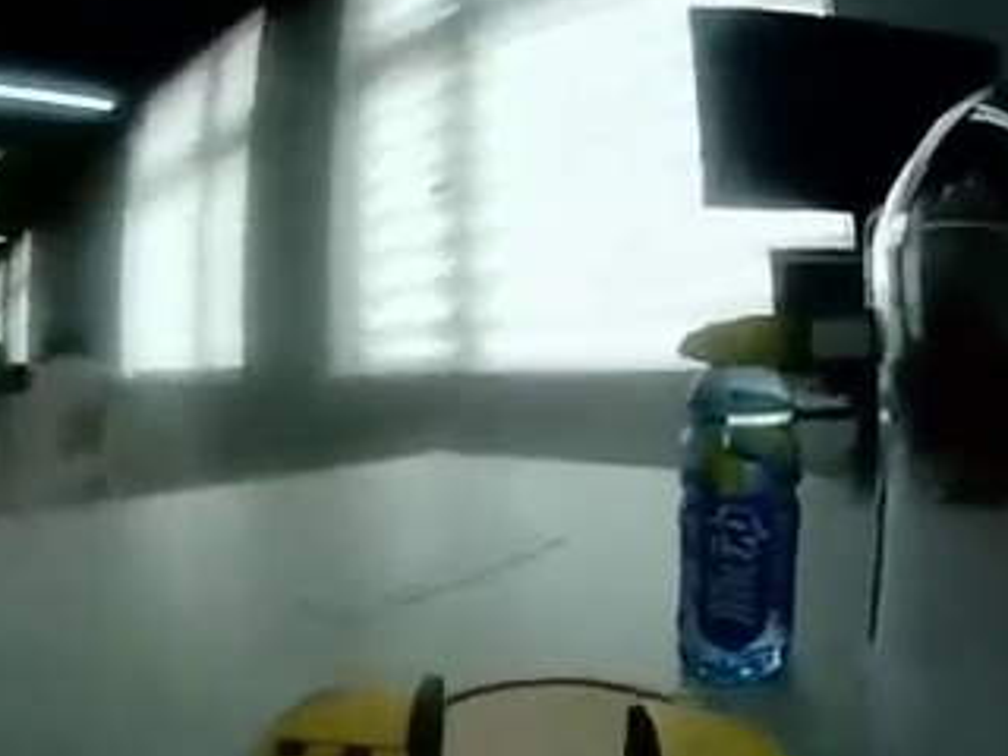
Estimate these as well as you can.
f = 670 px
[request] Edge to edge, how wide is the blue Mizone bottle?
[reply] 6.6 cm
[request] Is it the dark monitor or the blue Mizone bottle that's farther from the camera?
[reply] the dark monitor
